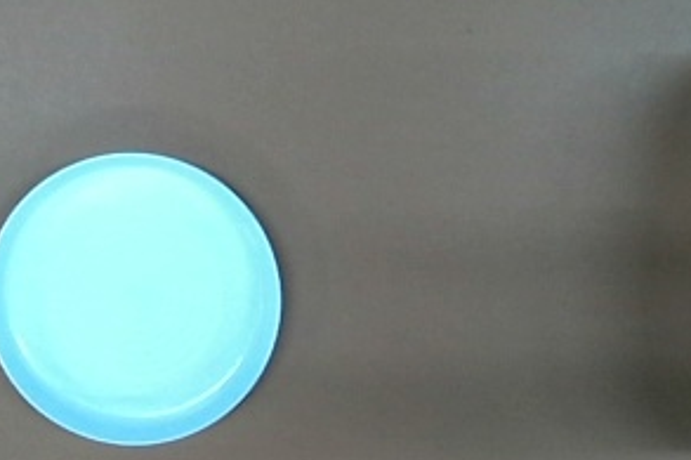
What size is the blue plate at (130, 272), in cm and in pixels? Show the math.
Real size ~ 18.6 cm
Edge pixels: (0, 232), (264, 364)
Size in pixels = sqrt((264 - 0)**2 + (364 - 232)**2) = 295 px
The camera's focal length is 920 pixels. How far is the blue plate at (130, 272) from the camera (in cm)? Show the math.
Distance from the camera = focal length * real size / size in pixels = 920 * 18.6 / 295 = 58.0 cm
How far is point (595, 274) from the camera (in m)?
0.591
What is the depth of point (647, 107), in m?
0.574
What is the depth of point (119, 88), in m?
0.571
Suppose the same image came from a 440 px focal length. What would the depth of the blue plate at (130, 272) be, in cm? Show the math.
Distance from the camera = focal length * real size / size in pixels = 440 * 18.6 / 295 = 27.7 cm
